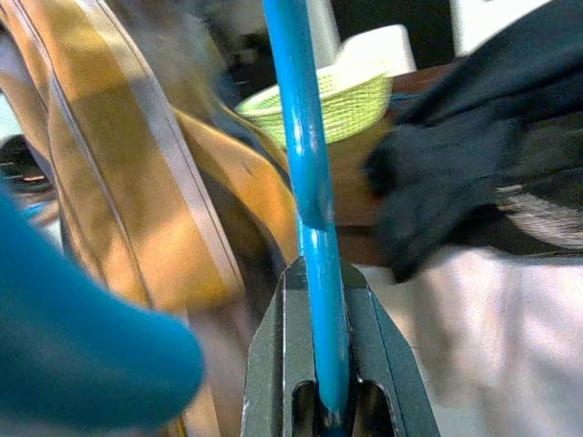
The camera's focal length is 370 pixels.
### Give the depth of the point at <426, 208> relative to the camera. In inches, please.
approx. 10.9 in

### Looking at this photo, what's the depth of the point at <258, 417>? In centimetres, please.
approx. 6.3 cm

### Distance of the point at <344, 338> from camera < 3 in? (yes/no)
yes

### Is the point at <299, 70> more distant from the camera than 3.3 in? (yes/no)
no

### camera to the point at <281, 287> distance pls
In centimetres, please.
approx. 8.4 cm

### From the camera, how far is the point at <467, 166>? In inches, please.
approx. 10.3 in

